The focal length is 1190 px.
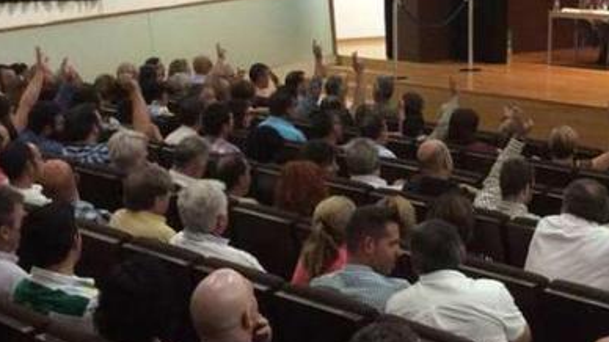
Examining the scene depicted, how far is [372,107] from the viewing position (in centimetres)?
752

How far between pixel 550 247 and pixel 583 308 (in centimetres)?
79

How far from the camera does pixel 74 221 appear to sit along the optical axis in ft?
12.0

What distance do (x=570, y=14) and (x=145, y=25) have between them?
4.55 meters

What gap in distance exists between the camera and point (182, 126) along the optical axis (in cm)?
738

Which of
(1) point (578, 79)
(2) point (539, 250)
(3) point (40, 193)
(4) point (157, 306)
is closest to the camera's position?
(4) point (157, 306)

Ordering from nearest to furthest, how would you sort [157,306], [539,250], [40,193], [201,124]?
[157,306], [539,250], [40,193], [201,124]

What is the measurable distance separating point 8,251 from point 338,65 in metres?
10.1

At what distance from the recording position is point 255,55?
42.5ft

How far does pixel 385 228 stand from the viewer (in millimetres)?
3832

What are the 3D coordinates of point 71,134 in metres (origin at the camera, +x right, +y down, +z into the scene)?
(-1.28, -0.20, 6.82)

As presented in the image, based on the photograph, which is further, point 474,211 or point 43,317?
point 474,211

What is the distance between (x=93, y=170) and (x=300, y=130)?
2248 mm

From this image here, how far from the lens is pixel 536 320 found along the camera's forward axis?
152 inches

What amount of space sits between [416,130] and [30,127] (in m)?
2.62

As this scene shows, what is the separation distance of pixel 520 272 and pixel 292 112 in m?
4.88

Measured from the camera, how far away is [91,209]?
524cm

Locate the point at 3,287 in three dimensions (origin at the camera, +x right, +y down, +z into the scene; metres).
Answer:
(-0.95, 0.37, 3.91)

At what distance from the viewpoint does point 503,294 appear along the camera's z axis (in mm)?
3560

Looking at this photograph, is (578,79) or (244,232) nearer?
(244,232)

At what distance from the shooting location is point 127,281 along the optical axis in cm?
308

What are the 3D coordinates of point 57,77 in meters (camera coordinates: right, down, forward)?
(-1.92, -0.73, 9.67)
